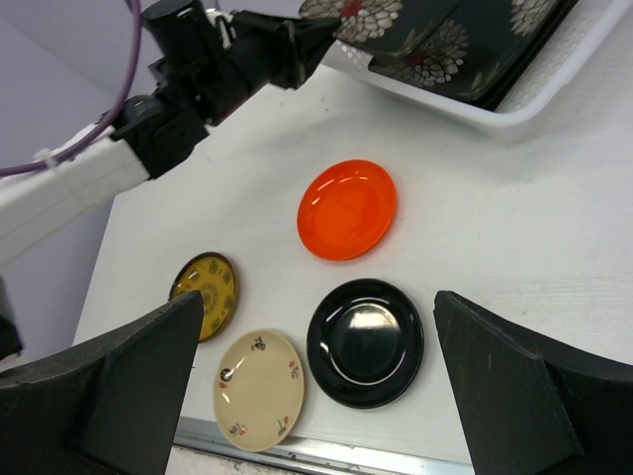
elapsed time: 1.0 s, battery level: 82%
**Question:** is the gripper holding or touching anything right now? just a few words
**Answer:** no, nothing

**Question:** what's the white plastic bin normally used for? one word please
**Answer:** storage

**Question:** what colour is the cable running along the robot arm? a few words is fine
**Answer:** purple

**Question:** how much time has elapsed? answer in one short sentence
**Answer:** 1.0 s has elapsed.

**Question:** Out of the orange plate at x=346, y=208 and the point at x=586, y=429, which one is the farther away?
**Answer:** The orange plate at x=346, y=208.

